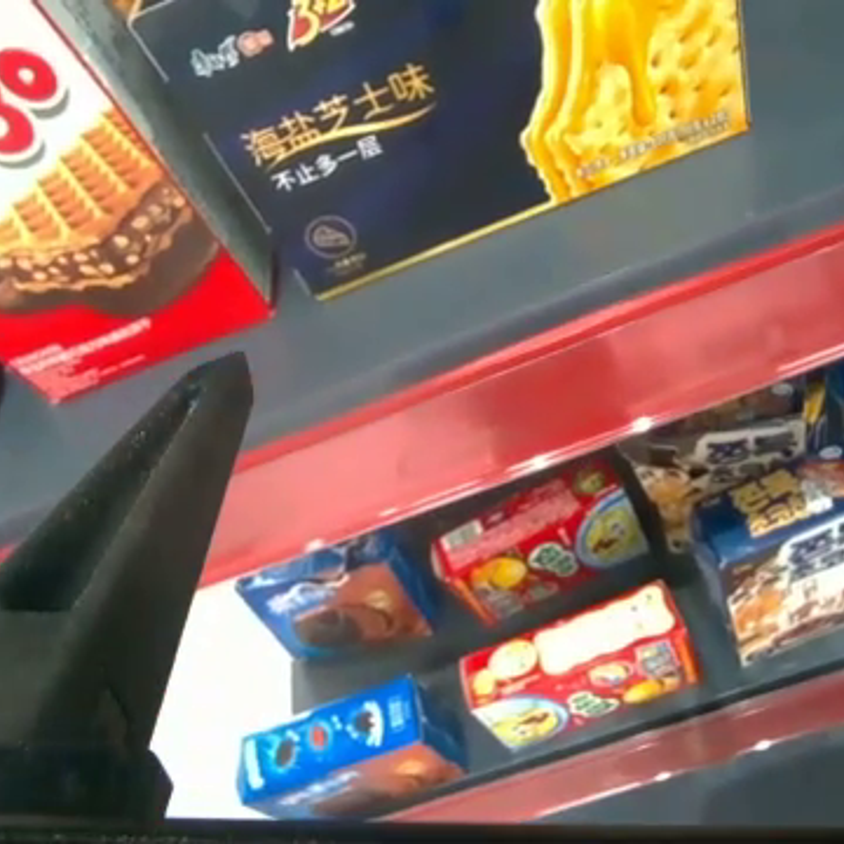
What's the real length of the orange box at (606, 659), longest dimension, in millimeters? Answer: 150 millimeters.
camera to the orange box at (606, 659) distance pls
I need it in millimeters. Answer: 492 millimeters.
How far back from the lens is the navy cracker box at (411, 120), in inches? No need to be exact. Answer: 9 inches.
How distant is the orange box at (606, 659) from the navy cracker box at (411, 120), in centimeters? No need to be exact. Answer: 37 centimeters.
